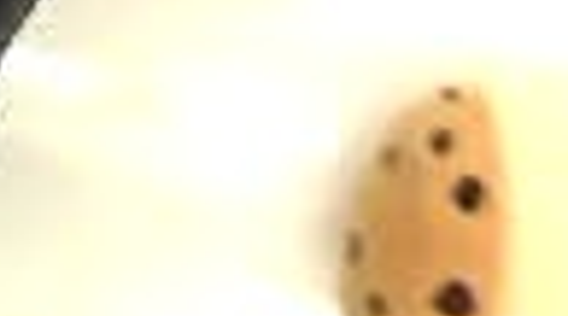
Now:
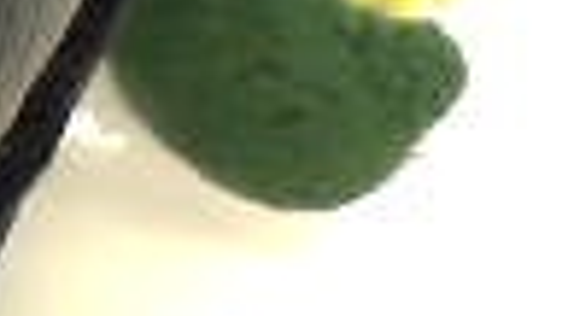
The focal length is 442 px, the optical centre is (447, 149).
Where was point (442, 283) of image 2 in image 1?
[421, 16]
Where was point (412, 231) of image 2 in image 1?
out of view
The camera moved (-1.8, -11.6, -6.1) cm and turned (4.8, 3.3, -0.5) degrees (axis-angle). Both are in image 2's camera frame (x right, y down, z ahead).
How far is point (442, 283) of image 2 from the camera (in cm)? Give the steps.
Match in image 1: (421, 16)
Lens distortion: small
With the camera's turn undone = (421, 16) rotated by (-4.8, -3.3, 0.5) degrees = (397, 55)
Parallax in y = 55 - 283 = -228 px
Pixels from centre = 55 - 149 = -94 px
Depth = (focal length · move down - pixels from centre · move ahead) / parallax = (442 · (-11.6) - (-94) · (-6.1)) / (-228) = (-5127.2 - 573.4) / (-228) = -5700.6 / (-228) = 25.0 cm
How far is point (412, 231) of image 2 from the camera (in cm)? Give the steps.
Match in image 1: out of view, so can't triangulate
Depth ≈ 23.6 cm
